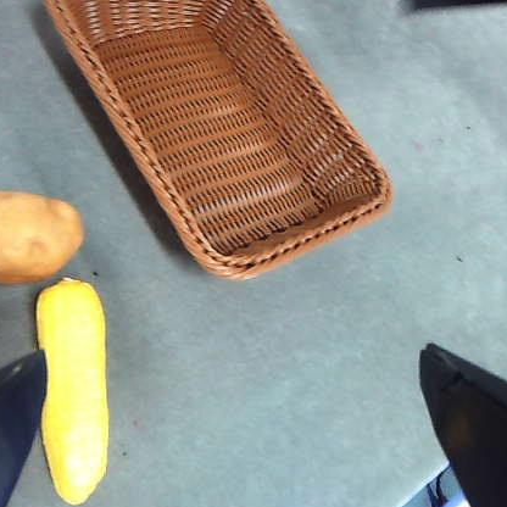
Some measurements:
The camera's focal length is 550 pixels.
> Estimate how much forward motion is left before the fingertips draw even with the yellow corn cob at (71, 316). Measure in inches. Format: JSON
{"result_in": 7.8}
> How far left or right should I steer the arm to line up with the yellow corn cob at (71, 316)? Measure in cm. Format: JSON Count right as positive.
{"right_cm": -10.3}
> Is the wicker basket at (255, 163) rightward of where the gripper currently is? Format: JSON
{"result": true}
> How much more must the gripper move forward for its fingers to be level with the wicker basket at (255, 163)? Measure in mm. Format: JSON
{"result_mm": 383}
